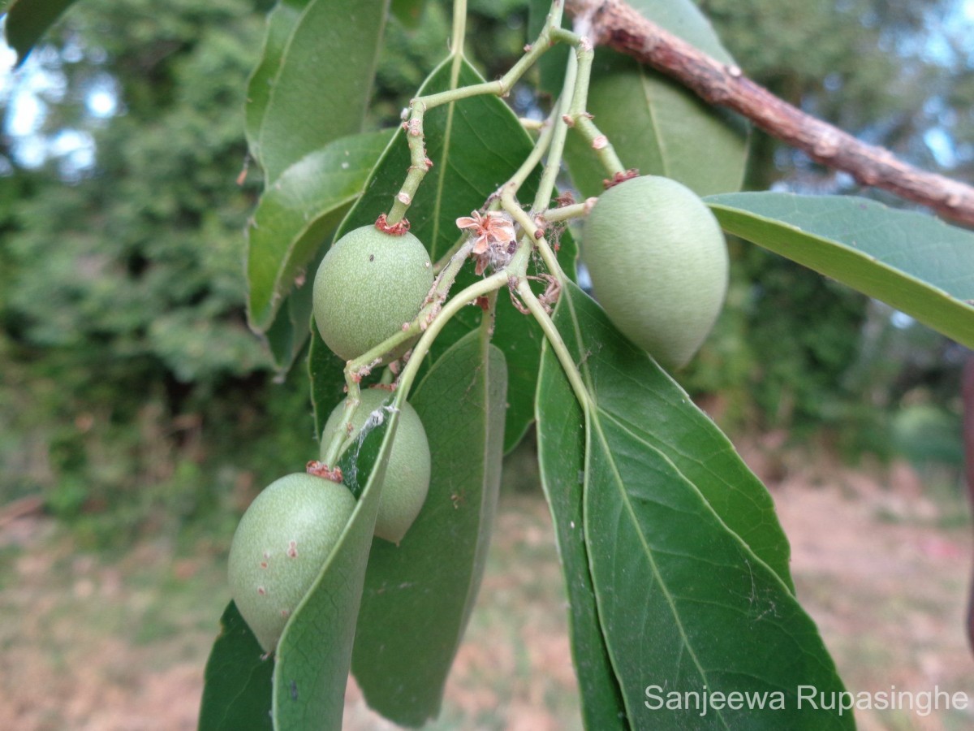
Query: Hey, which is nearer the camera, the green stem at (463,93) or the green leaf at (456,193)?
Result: green stem
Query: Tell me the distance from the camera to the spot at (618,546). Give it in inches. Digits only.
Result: 5.3
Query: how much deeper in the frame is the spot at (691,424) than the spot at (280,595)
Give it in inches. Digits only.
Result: 1.0
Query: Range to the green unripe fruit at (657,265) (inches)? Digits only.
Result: 4.9
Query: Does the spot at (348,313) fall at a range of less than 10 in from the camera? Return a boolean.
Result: True
